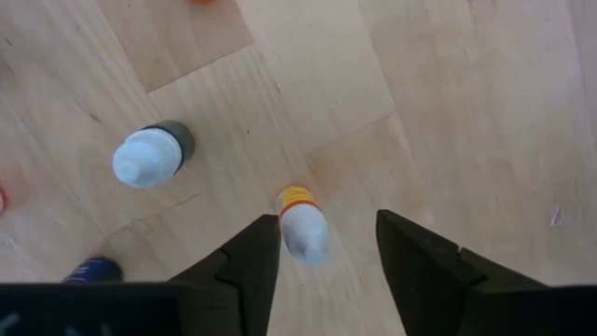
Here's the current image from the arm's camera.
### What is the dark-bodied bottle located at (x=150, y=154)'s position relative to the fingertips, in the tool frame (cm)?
Left: 5.4 cm / up: 2.9 cm / back: 1.1 cm.

